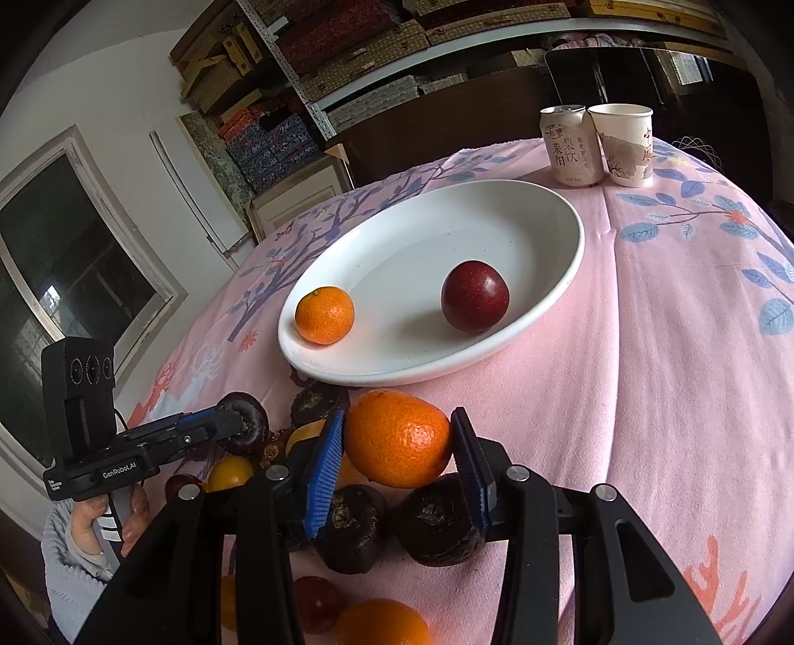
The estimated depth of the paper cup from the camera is 19.0 cm.
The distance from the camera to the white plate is 17.2 cm.
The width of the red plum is 4.0 cm.
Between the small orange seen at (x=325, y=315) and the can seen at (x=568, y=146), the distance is 29.4 cm.
